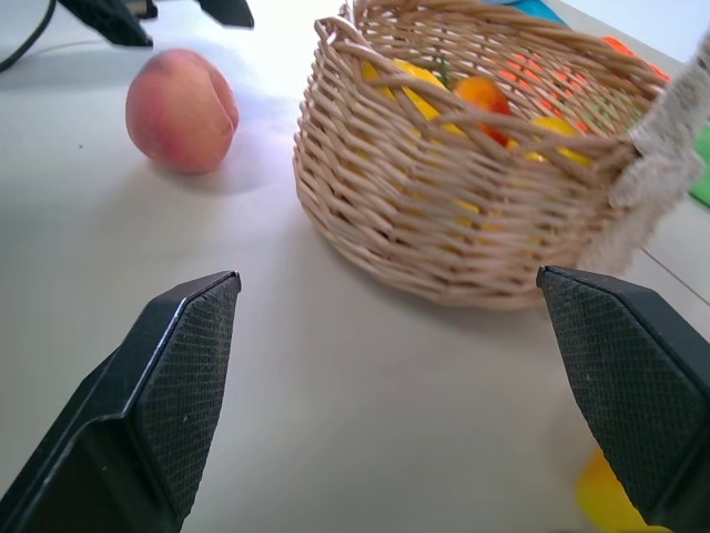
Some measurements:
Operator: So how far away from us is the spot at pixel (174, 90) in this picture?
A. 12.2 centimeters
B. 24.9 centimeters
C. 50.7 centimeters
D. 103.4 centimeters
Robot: B
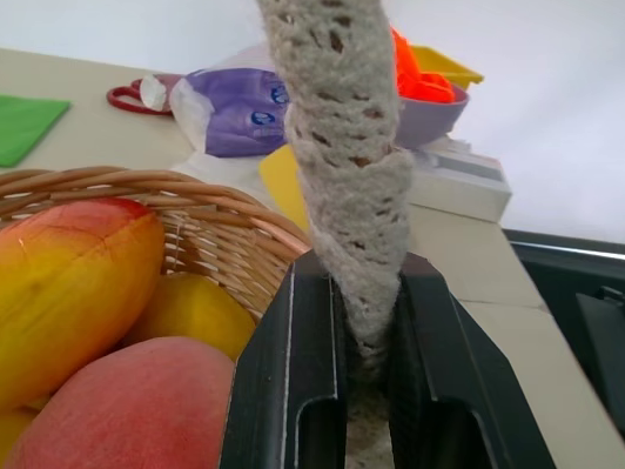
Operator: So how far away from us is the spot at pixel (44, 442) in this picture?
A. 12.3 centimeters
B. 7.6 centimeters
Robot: A
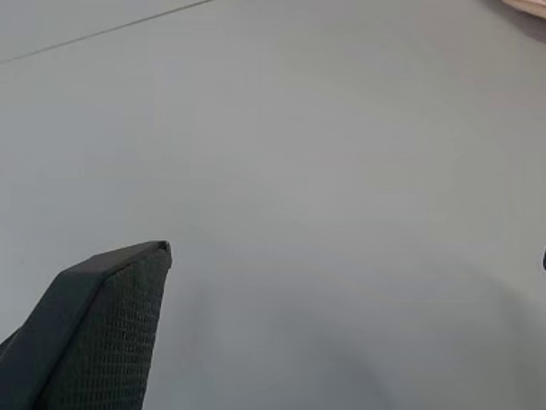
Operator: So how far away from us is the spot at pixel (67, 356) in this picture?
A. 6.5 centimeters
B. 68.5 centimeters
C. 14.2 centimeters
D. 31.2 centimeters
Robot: A
